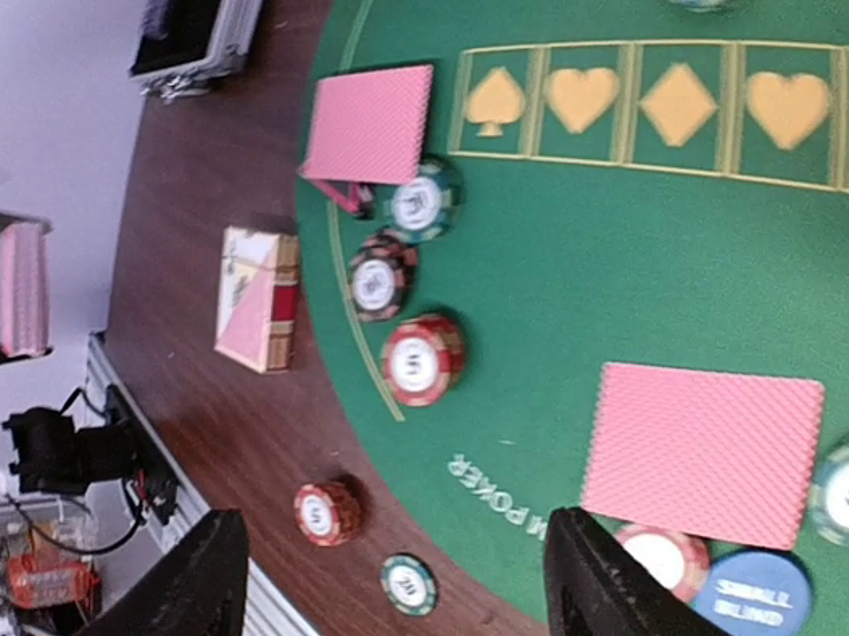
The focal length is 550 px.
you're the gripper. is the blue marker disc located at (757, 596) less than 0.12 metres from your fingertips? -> nope
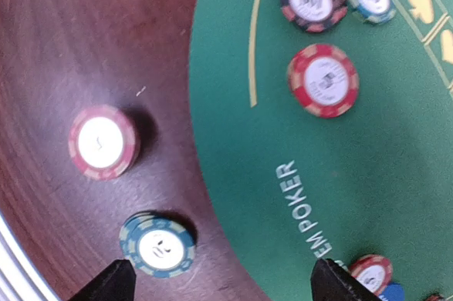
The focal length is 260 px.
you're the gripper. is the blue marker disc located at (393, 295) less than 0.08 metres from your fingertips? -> nope
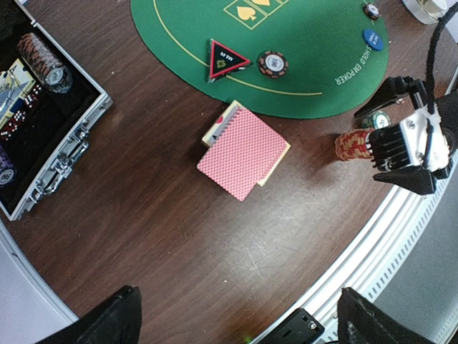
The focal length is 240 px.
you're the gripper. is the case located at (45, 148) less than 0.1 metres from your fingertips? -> nope
